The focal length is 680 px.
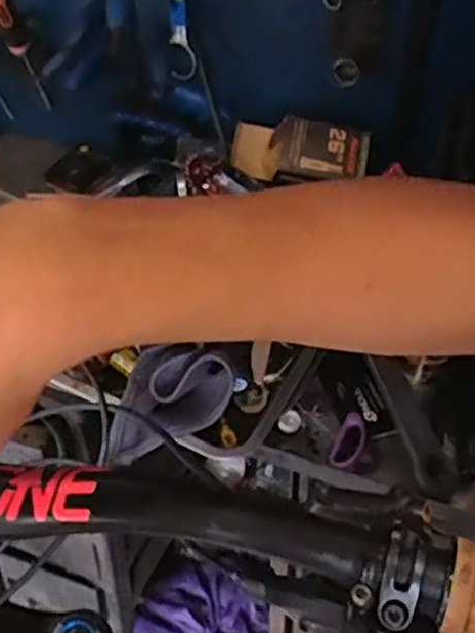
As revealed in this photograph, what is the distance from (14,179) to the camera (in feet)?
3.829

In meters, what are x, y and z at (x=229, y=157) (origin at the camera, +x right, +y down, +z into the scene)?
(-0.010, -0.212, 0.902)

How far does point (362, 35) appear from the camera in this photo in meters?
0.767

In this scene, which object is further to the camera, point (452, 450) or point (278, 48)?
point (278, 48)

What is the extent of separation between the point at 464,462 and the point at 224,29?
0.584 meters

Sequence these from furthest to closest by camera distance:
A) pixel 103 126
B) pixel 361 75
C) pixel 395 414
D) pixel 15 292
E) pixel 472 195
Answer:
pixel 103 126 → pixel 361 75 → pixel 395 414 → pixel 472 195 → pixel 15 292

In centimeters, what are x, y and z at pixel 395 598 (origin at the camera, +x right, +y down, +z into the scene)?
(6.2, 10.9, 26.7)

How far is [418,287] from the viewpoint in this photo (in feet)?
0.856

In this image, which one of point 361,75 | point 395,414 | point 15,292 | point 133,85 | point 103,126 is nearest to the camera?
point 15,292

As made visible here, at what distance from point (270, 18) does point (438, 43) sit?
199 mm

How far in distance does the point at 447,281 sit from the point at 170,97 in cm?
73.9

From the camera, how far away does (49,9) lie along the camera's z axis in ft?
3.171

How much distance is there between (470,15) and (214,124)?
34.7 centimetres

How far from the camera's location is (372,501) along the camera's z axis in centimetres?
31.0

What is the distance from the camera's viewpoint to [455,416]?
74.1cm

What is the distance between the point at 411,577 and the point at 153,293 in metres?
0.153

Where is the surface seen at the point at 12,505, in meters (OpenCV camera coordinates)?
(-0.100, 0.084, 0.318)

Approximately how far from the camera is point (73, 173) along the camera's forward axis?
107.1cm

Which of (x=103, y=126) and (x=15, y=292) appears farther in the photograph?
(x=103, y=126)

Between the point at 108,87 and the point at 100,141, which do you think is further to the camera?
the point at 100,141

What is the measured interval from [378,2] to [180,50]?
281 mm

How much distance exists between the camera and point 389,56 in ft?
2.543

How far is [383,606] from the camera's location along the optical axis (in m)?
0.269
